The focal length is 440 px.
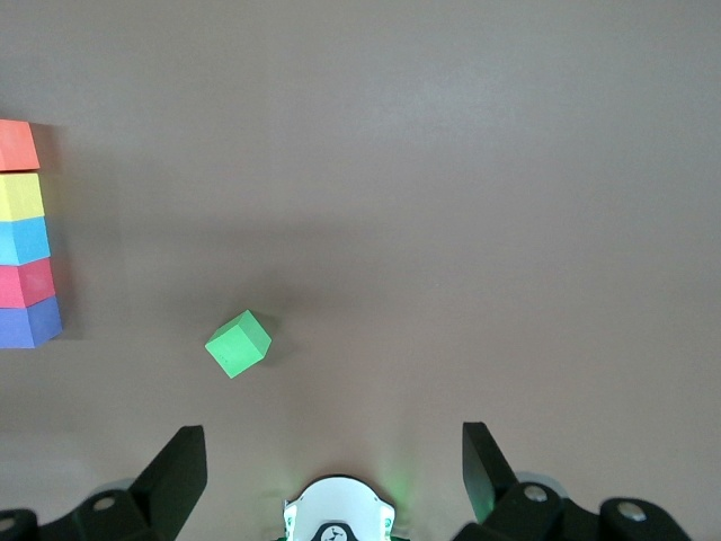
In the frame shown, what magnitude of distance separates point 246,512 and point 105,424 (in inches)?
11.08

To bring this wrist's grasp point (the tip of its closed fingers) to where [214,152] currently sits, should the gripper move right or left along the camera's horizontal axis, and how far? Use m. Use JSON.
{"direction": "left", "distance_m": 0.193}

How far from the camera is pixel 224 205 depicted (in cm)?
61.5

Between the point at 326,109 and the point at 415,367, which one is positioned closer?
the point at 326,109

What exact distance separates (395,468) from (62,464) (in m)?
0.564

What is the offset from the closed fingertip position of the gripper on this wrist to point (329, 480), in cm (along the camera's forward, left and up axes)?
(56.0, 4.5, -28.8)

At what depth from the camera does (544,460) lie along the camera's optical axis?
725mm

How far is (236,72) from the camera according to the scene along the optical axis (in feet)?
1.866

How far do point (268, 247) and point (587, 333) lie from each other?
498 mm

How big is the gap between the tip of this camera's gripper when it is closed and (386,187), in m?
0.480

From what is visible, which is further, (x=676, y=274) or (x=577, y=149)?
(x=676, y=274)

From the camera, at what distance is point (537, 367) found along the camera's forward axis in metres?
0.680

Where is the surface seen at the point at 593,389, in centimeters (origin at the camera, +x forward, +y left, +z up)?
(69.0, -36.7, -18.7)

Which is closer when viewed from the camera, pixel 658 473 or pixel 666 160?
pixel 666 160

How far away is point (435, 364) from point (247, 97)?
1.548 ft

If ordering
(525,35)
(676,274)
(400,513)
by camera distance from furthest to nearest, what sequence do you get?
(400,513), (676,274), (525,35)

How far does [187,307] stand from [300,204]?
234mm

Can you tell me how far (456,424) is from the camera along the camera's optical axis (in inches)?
27.84

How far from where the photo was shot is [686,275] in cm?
63.8

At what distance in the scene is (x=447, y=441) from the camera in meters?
0.716

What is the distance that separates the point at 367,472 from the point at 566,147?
0.593 metres

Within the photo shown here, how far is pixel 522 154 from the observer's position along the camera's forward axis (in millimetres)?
595

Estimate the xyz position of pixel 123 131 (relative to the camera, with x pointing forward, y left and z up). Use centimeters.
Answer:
(58.9, 32.6, 19.2)

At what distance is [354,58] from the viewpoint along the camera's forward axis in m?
0.564

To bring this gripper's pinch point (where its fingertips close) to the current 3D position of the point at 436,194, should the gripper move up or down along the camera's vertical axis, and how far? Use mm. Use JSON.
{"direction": "up", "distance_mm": 168}

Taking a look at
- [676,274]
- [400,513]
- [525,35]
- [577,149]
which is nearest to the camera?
[525,35]

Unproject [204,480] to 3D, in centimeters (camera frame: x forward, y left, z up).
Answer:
(15.0, 5.5, -7.2)
